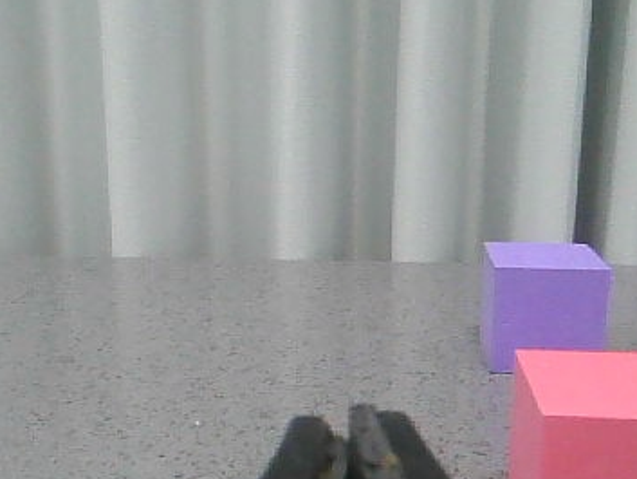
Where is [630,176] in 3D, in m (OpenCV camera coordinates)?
(0.246, -0.050, 0.696)

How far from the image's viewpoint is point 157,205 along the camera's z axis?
2.374ft

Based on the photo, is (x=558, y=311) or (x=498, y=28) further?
(x=498, y=28)

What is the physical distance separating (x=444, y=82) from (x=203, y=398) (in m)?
0.353

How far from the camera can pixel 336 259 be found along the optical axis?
2.403 ft

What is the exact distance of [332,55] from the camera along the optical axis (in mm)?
694

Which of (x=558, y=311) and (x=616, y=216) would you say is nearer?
(x=558, y=311)

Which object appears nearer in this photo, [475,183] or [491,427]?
[491,427]

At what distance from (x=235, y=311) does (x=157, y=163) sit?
7.42 inches

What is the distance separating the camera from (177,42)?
70.2cm

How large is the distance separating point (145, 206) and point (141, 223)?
14 mm

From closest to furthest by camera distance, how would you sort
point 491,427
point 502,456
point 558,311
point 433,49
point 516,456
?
1. point 516,456
2. point 502,456
3. point 491,427
4. point 558,311
5. point 433,49

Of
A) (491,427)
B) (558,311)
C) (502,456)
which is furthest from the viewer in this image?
(558,311)

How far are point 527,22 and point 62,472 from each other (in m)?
0.487

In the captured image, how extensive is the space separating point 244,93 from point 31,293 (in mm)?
225

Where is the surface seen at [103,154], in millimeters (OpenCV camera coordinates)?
(-173, -68, 724)

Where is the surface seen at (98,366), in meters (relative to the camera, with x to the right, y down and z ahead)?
(-0.120, 0.069, 0.486)

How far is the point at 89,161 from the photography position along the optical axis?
732mm

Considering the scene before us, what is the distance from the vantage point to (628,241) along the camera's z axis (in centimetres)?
70.7

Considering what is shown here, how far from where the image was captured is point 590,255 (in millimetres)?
484

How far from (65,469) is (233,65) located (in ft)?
1.351

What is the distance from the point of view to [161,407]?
0.431 meters

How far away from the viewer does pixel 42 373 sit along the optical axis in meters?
0.478
